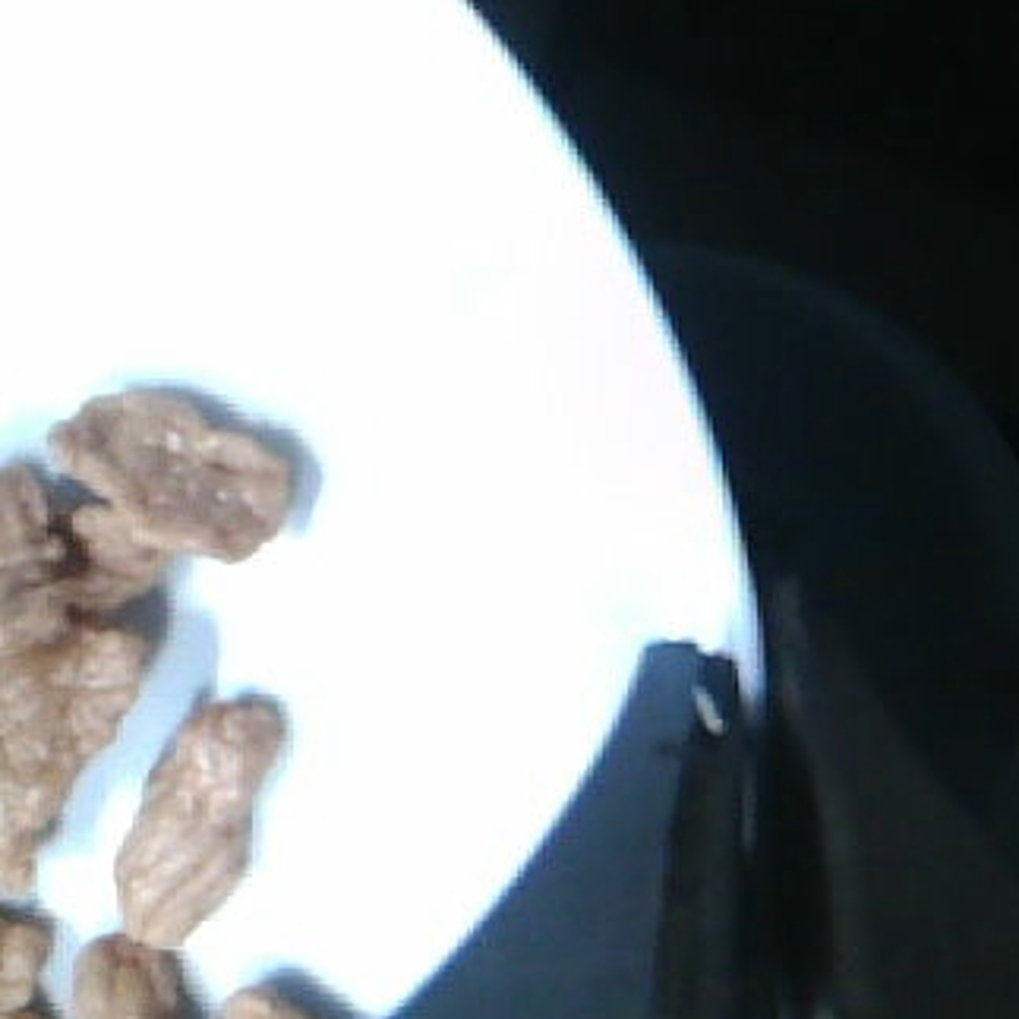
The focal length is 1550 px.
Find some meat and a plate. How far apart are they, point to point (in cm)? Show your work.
Meat: at (181, 862), depth ~ 14.9 cm
Plate: at (105, 99), depth ~ 14.2 cm
Gap across the image ~ 7.2 cm
Depth gap = 14.9 - 14.2 = 0.7 cm
Total distance = sqrt(gap across the image**2 + depth gap**2) = sqrt(7.2**2 + 0.7**2) = 7.2 cm
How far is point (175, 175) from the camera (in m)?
0.143
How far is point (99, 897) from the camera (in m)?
0.153
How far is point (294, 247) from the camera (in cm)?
13.9
